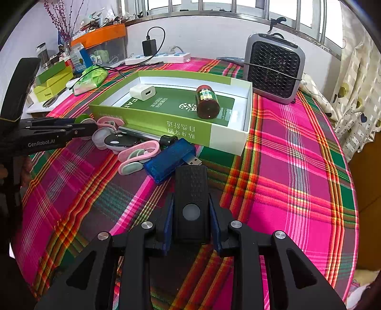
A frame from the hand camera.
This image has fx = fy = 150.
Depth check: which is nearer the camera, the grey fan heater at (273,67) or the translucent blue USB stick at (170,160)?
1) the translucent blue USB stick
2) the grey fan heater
1
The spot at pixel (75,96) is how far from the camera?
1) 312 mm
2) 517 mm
1
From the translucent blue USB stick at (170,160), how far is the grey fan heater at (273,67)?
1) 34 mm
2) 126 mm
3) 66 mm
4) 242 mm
4
